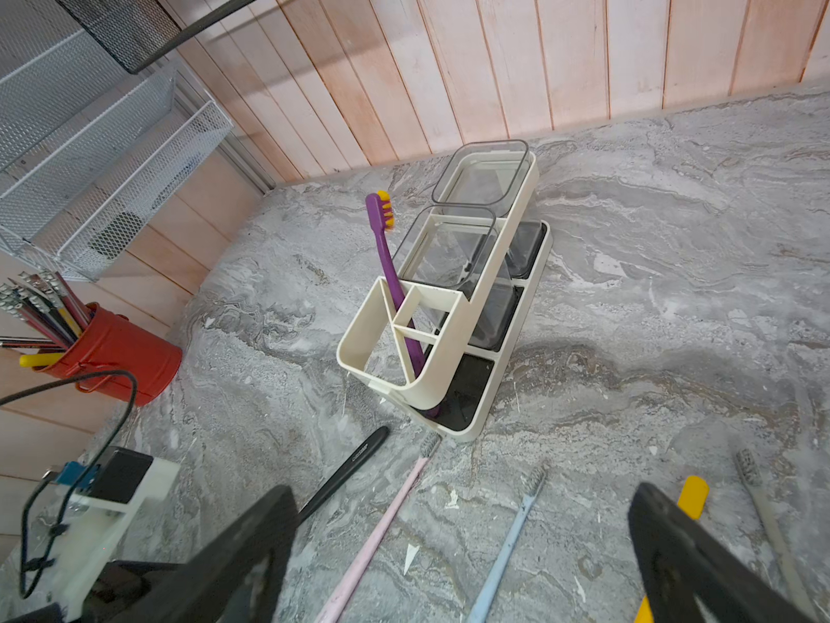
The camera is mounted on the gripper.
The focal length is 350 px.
The gripper must shift which way to line up with the cream toothbrush holder near 361,317, left or right? Use a full sentence.
To center on the cream toothbrush holder near 361,317, the arm must translate left.
Distance, please: fingertips to the purple toothbrush near 387,258. Round it. Use a full sentence.
From the end effector fingertips to the purple toothbrush near 387,258 it is 19 cm.
How far forward until the jaws are level with the light blue toothbrush near 509,533? Round it. Use a full sentence.
Depth-wise, along the approach, the light blue toothbrush near 509,533 lies in front of the fingers by 10 cm.
left/right + up/down from the gripper axis to the light blue toothbrush near 509,533
Round it. Use a full sentence.
Lining up the fingers on the light blue toothbrush near 509,533 means moving them 3 cm to the right and 17 cm down.
